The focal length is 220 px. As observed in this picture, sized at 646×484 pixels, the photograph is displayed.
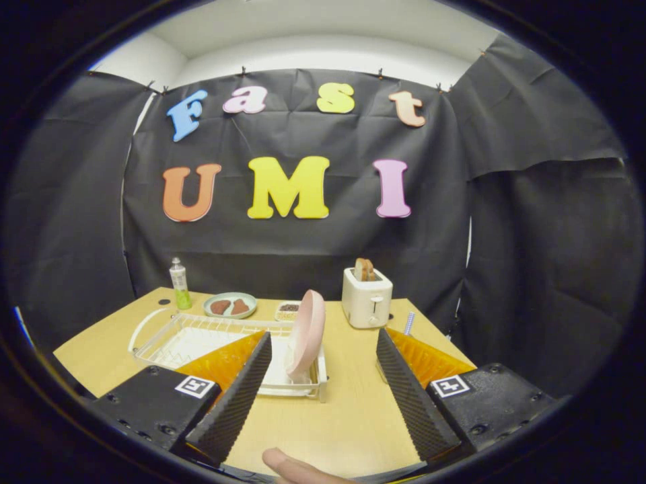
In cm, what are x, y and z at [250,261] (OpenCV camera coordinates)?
(-31.1, 9.3, 89.6)

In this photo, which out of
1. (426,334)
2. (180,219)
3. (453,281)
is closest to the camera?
(426,334)

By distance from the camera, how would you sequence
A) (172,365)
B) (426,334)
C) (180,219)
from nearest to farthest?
(172,365) → (426,334) → (180,219)

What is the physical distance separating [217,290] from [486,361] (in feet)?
4.363

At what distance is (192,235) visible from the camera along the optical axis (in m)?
0.856

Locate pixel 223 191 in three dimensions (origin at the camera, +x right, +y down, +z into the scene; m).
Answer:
(-0.433, -0.256, 0.853)

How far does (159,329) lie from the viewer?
47.4 centimetres

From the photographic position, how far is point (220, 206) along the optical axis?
85.9 centimetres

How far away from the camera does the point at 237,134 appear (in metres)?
0.820

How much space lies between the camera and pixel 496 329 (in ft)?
2.068

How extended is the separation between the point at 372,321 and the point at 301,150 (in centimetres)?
81.0

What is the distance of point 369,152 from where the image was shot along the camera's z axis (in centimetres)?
88.0

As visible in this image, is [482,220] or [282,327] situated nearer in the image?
[282,327]

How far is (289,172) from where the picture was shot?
2.868ft

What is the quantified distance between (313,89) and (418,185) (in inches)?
30.10

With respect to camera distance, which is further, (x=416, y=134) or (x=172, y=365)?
(x=416, y=134)

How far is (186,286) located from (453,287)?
1214 millimetres

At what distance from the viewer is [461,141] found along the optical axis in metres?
0.840

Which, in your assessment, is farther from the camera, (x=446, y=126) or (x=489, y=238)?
(x=446, y=126)

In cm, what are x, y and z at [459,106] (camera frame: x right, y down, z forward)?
(73.3, -85.9, 75.5)

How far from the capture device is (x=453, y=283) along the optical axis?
0.939m

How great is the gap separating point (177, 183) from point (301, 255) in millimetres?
719

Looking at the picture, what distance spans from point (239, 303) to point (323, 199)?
0.583m
